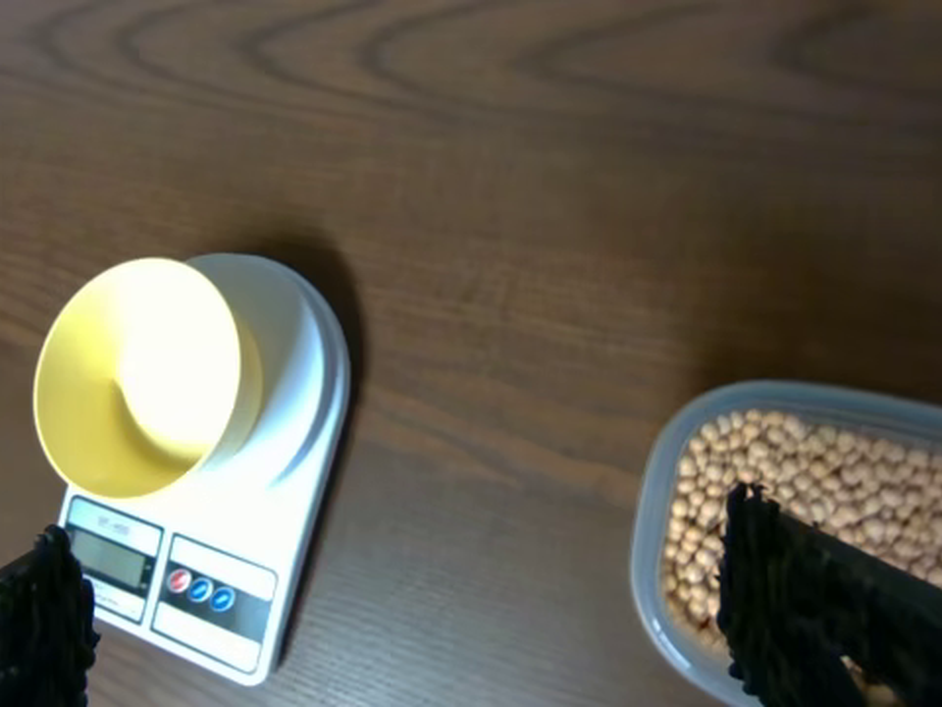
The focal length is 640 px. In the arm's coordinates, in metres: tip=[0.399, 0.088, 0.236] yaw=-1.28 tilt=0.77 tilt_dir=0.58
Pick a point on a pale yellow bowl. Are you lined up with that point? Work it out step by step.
Pale yellow bowl: pixel (148, 383)
Spot straight below the gripper: (513, 560)
Gap right in the image ≈ -0.187 m
Gap up in the image ≈ 0.089 m
Image right, in the arm's axes = (cos(yaw), sin(yaw)) = (cos(-1.28), sin(-1.28)) = (0.287, -0.958)
Image up, in the arm's axes = (-sin(yaw), cos(yaw)) = (0.958, 0.287)
Move = gap right * image right + gap up * image up = -0.187 * (0.287, -0.958) + 0.089 * (0.958, 0.287) = (0.032, 0.205) m
New position = tip + move = (0.399, 0.088) + (0.032, 0.205) = (0.431, 0.293) m
Distance to move = sqrt(0.032^2 + 0.205^2) = 0.207 m
Lined up (within 0.02 m)? 0.207 >= 0.02, so no
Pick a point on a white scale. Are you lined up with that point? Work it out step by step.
White scale: pixel (191, 552)
Spot straight below the gripper: (513, 560)
Gap right in the image ≈ -0.169 m
Gap up in the image ≈ 0.003 m
Image right, in the arm's axes = (cos(yaw), sin(yaw)) = (cos(-1.28), sin(-1.28)) = (0.287, -0.958)
Image up, in the arm's axes = (-sin(yaw), cos(yaw)) = (0.958, 0.287)
Move = gap right * image right + gap up * image up = -0.169 * (0.287, -0.958) + 0.003 * (0.958, 0.287) = (-0.046, 0.163) m
New position = tip + move = (0.399, 0.088) + (-0.046, 0.163) = (0.353, 0.251) m
Distance to move = sqrt((-0.046)^2 + 0.163^2) = 0.169 m
Lined up (within 0.02 m)? 0.169 >= 0.02, so no
